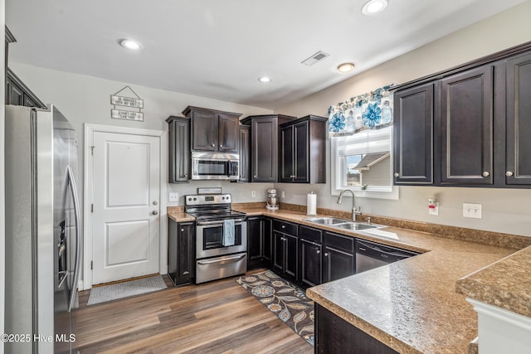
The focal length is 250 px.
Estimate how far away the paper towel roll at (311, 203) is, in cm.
359.7
